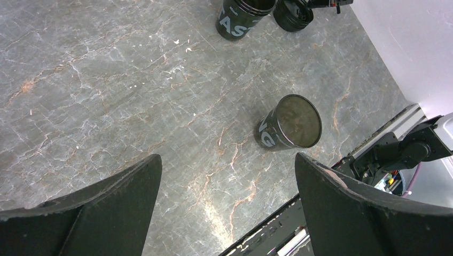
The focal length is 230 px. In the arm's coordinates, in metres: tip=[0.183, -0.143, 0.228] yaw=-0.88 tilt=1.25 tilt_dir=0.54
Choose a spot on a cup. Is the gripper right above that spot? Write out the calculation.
Cup: pixel (288, 130)
Where the gripper would land: (169, 186)
Offset right in the picture ≈ 0.152 m
Offset up in the picture ≈ 0.078 m
Picture right, in the arm's axes = (cos(yaw), sin(yaw)) = (cos(-0.88), sin(-0.88)) = (0.637, -0.771)
Picture up, in the arm's axes = (-sin(yaw), cos(yaw)) = (0.771, 0.637)
Move = offset right · picture right + offset up · picture up = 0.152 · (0.637, -0.771) + 0.078 · (0.771, 0.637) = (0.157, -0.068) m
Target = tip + move = (0.183, -0.143) + (0.157, -0.068) = (0.340, -0.211) m
Distance to move = √(0.157² + (-0.068)²) = 0.171 m
Lined up (within 0.02 m)? 0.171 ≥ 0.02, so no
